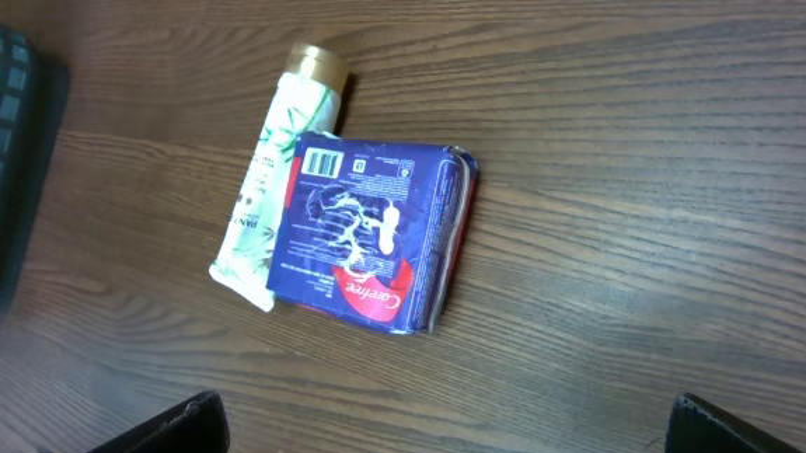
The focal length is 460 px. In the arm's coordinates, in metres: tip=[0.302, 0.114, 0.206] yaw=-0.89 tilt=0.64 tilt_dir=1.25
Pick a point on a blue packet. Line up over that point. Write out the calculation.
Blue packet: pixel (367, 230)
Where the gripper would land: (569, 335)
Gap right in the picture ≈ -0.118 m
Gap up in the picture ≈ 0.066 m
Picture right, in the arm's axes = (cos(yaw), sin(yaw)) = (cos(-0.89), sin(-0.89)) = (0.629, -0.777)
Picture up, in the arm's axes = (-sin(yaw), cos(yaw)) = (0.777, 0.629)
Move = gap right × picture right + gap up × picture up = -0.118 × (0.629, -0.777) + 0.066 × (0.777, 0.629) = (-0.023, 0.133) m
Target = tip + move = (0.302, 0.114) + (-0.023, 0.133) = (0.279, 0.247) m
Distance to move = √((-0.023)² + 0.133²) = 0.135 m
Lined up before moving (within 0.02 m)? 0.135 ≥ 0.02, so no
